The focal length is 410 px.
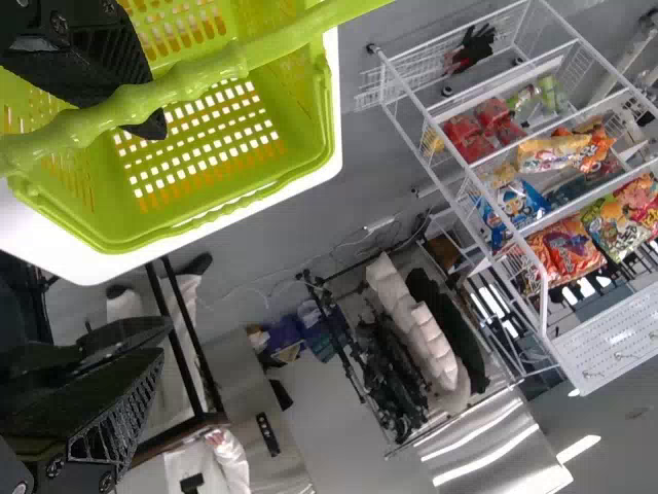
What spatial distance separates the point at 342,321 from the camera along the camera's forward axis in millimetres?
3621

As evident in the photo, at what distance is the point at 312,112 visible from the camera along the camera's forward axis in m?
0.397

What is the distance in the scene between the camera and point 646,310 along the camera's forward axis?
139.0cm

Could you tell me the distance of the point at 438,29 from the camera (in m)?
1.705

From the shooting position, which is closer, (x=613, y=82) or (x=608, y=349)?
(x=608, y=349)

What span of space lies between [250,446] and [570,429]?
4.411 metres

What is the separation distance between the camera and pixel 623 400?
17.386 ft

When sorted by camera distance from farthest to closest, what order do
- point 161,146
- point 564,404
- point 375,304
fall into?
point 564,404 > point 375,304 > point 161,146

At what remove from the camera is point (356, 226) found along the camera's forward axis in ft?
10.167

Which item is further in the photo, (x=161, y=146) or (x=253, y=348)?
(x=253, y=348)

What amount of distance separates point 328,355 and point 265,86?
4067 millimetres

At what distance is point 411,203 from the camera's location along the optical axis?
3.210 m

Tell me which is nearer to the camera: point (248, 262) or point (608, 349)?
point (608, 349)

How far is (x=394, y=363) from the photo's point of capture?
3.157 meters

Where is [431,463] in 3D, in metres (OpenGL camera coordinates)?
(0.840, -1.798, -3.267)

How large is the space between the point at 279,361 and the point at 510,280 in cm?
346.0

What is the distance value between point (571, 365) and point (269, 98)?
138.6 centimetres

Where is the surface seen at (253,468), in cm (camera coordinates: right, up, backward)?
(-62.4, -188.4, -334.6)

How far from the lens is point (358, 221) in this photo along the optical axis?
10.005 ft

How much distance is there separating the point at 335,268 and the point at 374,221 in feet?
2.065

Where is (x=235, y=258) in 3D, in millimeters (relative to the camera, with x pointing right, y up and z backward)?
(-606, -104, -2661)

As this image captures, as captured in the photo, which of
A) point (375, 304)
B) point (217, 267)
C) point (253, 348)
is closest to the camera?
point (217, 267)

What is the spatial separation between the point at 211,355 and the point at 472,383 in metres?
2.252
